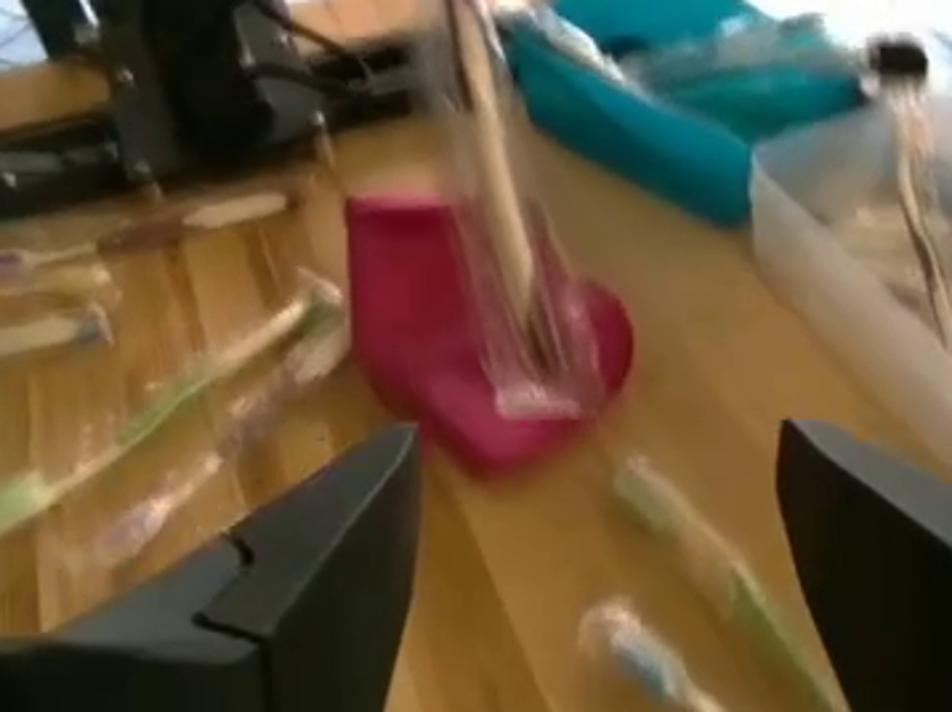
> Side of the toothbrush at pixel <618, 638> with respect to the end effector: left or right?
Right.
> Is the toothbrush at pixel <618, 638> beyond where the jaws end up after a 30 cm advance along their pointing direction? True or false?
False.
